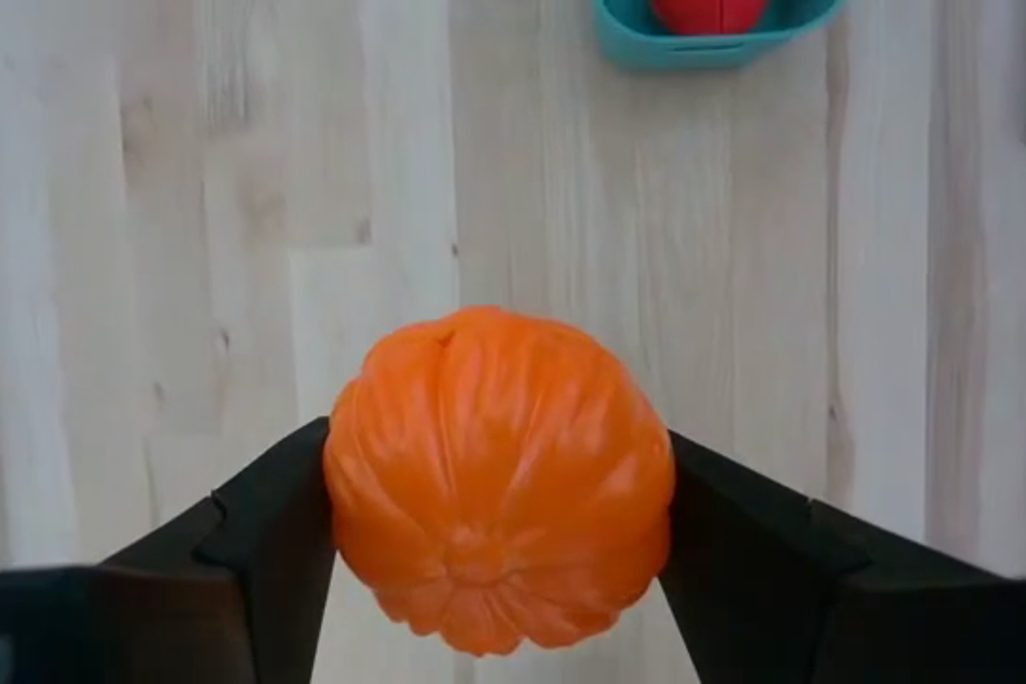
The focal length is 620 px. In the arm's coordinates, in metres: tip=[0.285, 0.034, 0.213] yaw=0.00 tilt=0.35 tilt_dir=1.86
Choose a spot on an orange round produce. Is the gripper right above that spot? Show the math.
Orange round produce: at (494, 483)
Where the gripper would land: (500, 455)
Gap right in the image ≈ 0.000 m
Gap up in the image ≈ 0.004 m
Image right, in the arm's axes = (cos(yaw), sin(yaw)) = (cos(0.00), sin(0.00)) = (1.000, 0.000)
Image up, in the arm's axes = (-sin(yaw), cos(yaw)) = (0.000, 1.000)
Move = gap right × image right + gap up × image up = 0.000 × (1.000, 0.000) + 0.004 × (0.000, 1.000) = (0.000, 0.004) m
New position = tip + move = (0.285, 0.034) + (0.000, 0.004) = (0.285, 0.038) m
Length of the move = √(0.000² + 0.004²) = 0.004 m
Lined up (within 0.02 m)? 0.004 < 0.02, so yes
